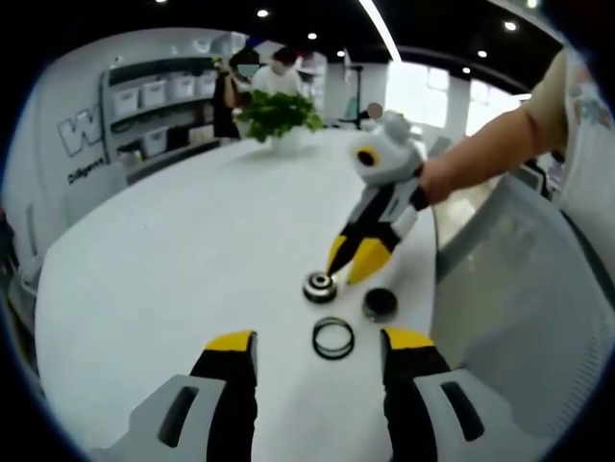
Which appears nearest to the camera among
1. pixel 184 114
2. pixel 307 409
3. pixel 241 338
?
pixel 241 338

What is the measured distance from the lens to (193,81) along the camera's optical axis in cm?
137.7

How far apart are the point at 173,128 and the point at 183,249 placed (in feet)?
7.203

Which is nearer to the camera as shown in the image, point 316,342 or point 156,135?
point 316,342

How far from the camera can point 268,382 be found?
158mm

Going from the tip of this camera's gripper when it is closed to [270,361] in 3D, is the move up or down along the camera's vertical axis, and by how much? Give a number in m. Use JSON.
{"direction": "down", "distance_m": 0.068}

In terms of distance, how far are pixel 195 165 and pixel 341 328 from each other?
942mm

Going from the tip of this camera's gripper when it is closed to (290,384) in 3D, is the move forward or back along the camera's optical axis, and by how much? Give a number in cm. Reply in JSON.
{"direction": "forward", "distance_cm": 4.2}

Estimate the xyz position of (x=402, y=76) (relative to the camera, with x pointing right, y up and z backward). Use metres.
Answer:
(1.945, 3.584, -3.226)

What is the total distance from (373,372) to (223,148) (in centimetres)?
128.2

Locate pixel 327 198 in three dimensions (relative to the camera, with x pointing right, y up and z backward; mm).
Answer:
(28, 89, -470)

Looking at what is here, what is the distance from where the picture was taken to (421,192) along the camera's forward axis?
19.9 centimetres

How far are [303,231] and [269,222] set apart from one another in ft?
0.236

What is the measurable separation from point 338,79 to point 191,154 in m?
3.538

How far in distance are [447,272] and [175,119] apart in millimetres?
2879

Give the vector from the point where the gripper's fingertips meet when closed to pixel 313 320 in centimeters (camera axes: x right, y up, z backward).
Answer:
(-0.5, -3.6, -10.5)

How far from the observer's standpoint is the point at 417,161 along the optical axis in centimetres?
20.7

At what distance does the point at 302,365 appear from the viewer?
17.6 centimetres

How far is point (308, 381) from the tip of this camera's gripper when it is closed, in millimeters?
93

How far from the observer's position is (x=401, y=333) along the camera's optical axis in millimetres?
94

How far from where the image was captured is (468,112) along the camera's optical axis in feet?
9.756

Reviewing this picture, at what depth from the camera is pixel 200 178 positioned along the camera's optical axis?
0.626 m

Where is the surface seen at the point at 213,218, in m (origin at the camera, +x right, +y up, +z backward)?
(-0.218, 0.041, -0.401)

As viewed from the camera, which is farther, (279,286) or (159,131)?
(159,131)

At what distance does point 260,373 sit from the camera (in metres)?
0.165

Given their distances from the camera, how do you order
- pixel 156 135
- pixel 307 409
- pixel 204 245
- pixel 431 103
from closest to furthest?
pixel 307 409, pixel 204 245, pixel 156 135, pixel 431 103

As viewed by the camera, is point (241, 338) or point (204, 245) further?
point (204, 245)
